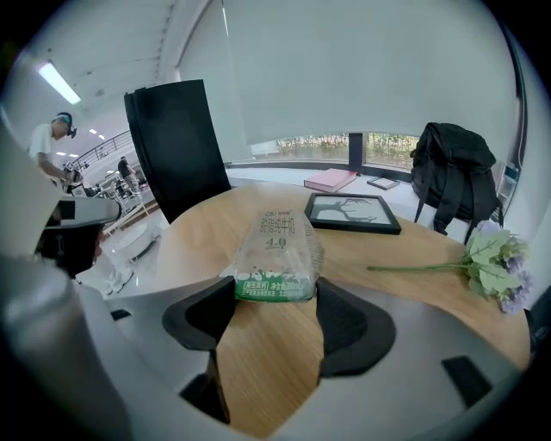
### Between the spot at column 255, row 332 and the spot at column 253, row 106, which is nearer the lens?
the spot at column 255, row 332

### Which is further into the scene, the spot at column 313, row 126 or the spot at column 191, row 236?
the spot at column 313, row 126

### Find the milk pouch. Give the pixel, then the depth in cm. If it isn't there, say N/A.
column 277, row 258, 8 cm

